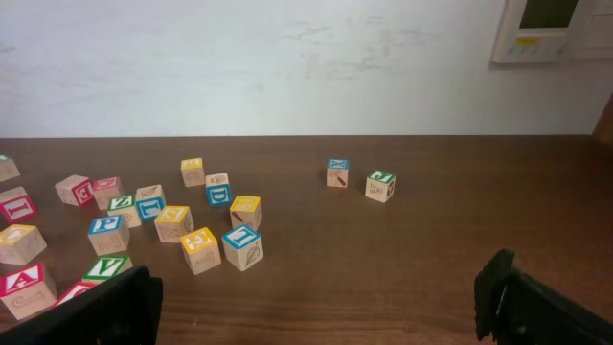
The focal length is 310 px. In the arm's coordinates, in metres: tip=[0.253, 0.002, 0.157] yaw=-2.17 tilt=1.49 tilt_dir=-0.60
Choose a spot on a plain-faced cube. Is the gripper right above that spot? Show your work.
Plain-faced cube: at (243, 248)
Going straight down, the gripper lands: below the image
Error right in the image: about -0.065 m
Error up in the image: about 0.169 m
Image right, in the arm's axes = (cos(yaw), sin(yaw)) = (cos(-2.17), sin(-2.17)) = (-0.564, -0.826)
Image up, in the arm's axes = (-sin(yaw), cos(yaw)) = (0.826, -0.564)
Move = error right * image right + error up * image up = -0.065 * (-0.564, -0.826) + 0.169 * (0.826, -0.564) = (0.176, -0.042) m
Target = tip + move = (0.253, 0.002) + (0.176, -0.042) = (0.429, -0.040) m
Distance to move = sqrt(0.176^2 + (-0.042)^2) = 0.181 m
Lined up (within 0.02 m)? 0.181 >= 0.02, so no
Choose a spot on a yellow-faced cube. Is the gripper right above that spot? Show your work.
Yellow-faced cube: at (201, 245)
Going straight down, the gripper lands: below the image
Error right in the image: about -0.107 m
Error up in the image: about 0.170 m
Image right, in the arm's axes = (cos(yaw), sin(yaw)) = (cos(-2.17), sin(-2.17)) = (-0.564, -0.826)
Image up, in the arm's axes = (-sin(yaw), cos(yaw)) = (0.826, -0.564)
Move = error right * image right + error up * image up = -0.107 * (-0.564, -0.826) + 0.170 * (0.826, -0.564) = (0.201, -0.007) m
Target = tip + move = (0.253, 0.002) + (0.201, -0.007) = (0.454, -0.005) m
Distance to move = sqrt(0.201^2 + (-0.007)^2) = 0.201 m
Lined up (within 0.02 m)? 0.201 >= 0.02, so no
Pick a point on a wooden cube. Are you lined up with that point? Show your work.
Wooden cube: at (29, 296)
Going straight down, the gripper lands: below the image
Error right in the image: about -0.250 m
Error up in the image: about 0.119 m
Image right, in the arm's axes = (cos(yaw), sin(yaw)) = (cos(-2.17), sin(-2.17)) = (-0.564, -0.826)
Image up, in the arm's axes = (-sin(yaw), cos(yaw)) = (0.826, -0.564)
Move = error right * image right + error up * image up = -0.250 * (-0.564, -0.826) + 0.119 * (0.826, -0.564) = (0.239, 0.139) m
Target = tip + move = (0.253, 0.002) + (0.239, 0.139) = (0.492, 0.141) m
Distance to move = sqrt(0.239^2 + 0.139^2) = 0.276 m
Lined up (within 0.02 m)? 0.276 >= 0.02, so no
